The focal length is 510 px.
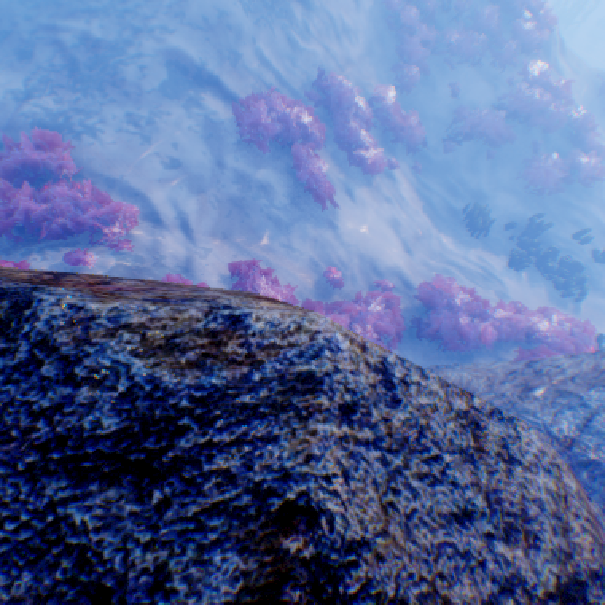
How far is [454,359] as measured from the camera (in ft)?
33.8

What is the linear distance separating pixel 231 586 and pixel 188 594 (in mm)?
90

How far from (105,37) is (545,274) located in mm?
13494

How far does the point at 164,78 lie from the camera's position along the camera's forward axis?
35.8ft

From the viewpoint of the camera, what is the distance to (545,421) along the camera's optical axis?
5790 millimetres

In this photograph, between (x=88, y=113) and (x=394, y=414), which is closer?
(x=394, y=414)

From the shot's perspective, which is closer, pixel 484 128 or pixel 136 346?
pixel 136 346

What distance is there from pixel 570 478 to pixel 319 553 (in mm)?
1674

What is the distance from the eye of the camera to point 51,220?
322 inches

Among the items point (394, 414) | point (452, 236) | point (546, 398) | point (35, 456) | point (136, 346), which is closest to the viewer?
point (35, 456)

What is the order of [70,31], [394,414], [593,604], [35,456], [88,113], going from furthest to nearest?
[70,31] > [88,113] > [593,604] > [394,414] > [35,456]

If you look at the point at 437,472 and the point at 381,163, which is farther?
the point at 381,163

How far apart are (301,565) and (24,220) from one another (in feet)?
27.6

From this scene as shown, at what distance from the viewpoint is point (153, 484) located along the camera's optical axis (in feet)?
3.96

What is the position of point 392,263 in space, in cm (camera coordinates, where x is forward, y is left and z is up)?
(1226, -209, 99)

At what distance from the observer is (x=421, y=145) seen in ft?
52.3

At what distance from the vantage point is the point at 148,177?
9966 millimetres

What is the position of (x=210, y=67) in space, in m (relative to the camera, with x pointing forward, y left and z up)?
(11.51, 2.20, 5.63)

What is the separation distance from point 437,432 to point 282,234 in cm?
920

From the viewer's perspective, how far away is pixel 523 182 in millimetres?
16442

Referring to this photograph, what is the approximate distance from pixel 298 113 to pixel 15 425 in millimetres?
11476

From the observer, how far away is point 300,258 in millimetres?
10567

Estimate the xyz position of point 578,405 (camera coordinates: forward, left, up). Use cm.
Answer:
(593, -298, -107)
